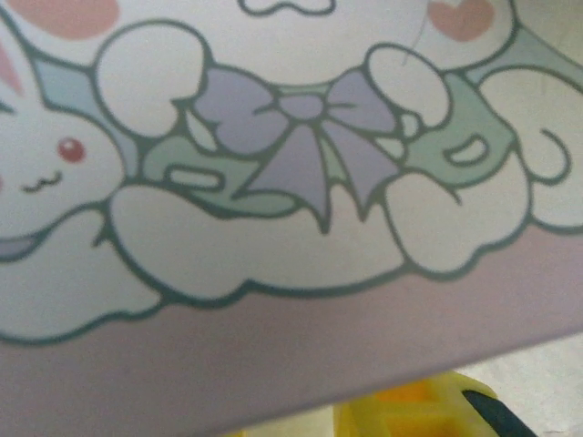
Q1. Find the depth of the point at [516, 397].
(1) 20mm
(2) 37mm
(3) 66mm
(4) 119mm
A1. (4)

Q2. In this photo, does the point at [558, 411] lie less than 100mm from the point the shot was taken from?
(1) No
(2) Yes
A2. (1)

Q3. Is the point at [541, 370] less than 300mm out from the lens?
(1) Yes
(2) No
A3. (1)

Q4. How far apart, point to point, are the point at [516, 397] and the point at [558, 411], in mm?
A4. 17mm

